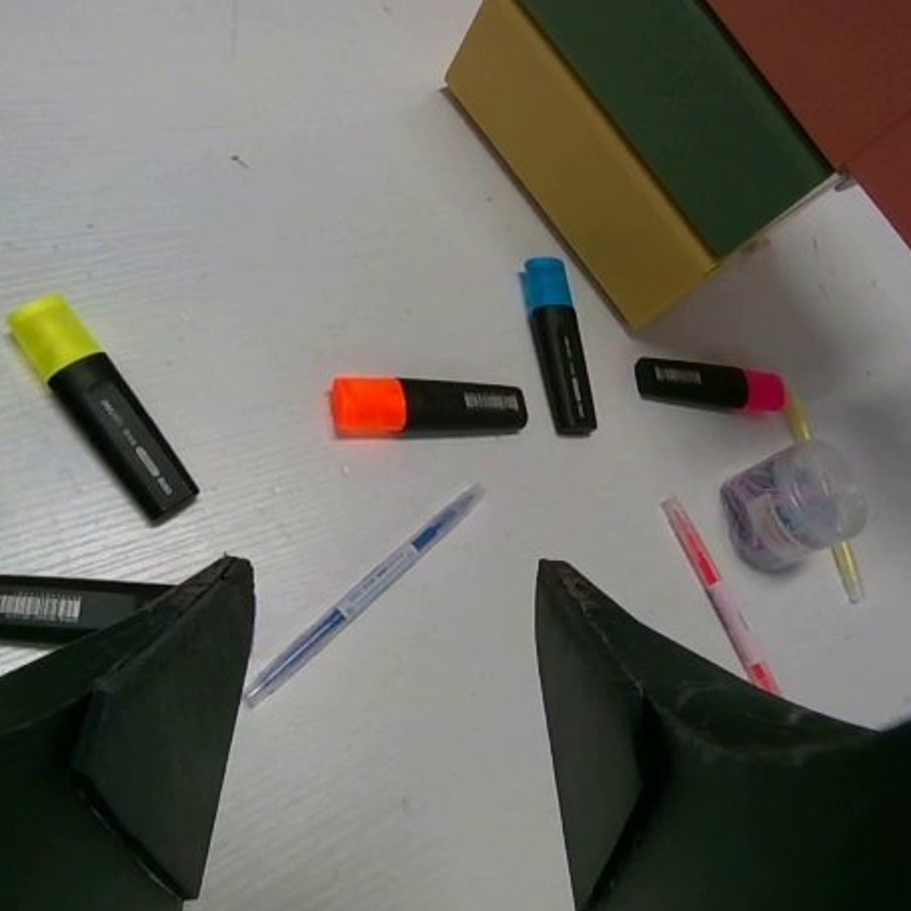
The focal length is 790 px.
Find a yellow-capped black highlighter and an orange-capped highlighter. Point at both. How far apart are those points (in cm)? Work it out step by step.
Yellow-capped black highlighter: at (49, 331), depth ≈ 32.5 cm
Orange-capped highlighter: at (369, 405), depth ≈ 37.5 cm
Gap in the image plane ≈ 13.3 cm
Depth gap = 37.5 − 32.5 = 5.0 cm
Distance = √(gap in the image plane² + depth gap²) = √(13.3² + 5.0²) = 14.2 cm
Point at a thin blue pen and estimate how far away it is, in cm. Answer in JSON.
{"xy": [391, 569], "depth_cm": 36.4}
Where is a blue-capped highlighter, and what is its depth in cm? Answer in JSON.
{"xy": [551, 319], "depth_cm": 44.2}
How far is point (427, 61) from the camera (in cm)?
49.4
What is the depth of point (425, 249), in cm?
44.2
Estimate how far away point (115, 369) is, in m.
0.334
